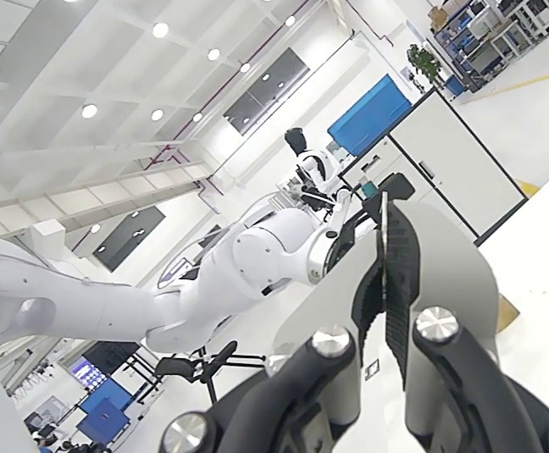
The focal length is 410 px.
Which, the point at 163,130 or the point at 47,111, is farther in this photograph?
the point at 163,130

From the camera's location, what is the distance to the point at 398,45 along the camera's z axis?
5.982 meters

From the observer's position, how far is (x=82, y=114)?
5.302m

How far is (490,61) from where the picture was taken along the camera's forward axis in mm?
5575

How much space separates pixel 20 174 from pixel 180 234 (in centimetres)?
209.8

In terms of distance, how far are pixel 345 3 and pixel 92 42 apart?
3.559 metres

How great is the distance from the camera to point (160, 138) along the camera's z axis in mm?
6799

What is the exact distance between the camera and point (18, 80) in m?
4.228

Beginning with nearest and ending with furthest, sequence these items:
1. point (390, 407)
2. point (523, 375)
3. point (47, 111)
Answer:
1. point (523, 375)
2. point (390, 407)
3. point (47, 111)

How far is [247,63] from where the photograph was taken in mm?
6475

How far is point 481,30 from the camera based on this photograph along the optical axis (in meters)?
5.344

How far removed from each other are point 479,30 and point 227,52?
3703mm

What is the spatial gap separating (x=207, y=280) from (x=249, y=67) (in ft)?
21.114

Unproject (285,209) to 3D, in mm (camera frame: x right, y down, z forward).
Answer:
(16, -24, 543)

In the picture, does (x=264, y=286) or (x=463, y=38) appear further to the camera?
(x=463, y=38)

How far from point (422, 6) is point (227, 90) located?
10.337ft

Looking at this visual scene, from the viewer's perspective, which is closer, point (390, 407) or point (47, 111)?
point (390, 407)

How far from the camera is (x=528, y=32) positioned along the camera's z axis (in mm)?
5255

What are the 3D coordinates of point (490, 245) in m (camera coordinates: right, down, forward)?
(0.339, 0.028, 0.586)

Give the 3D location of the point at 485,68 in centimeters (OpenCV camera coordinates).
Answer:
(317.3, -243.5, 561.6)

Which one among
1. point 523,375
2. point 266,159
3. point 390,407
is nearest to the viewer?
point 523,375

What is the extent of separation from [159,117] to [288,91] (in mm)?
1971

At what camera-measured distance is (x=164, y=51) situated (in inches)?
210.22
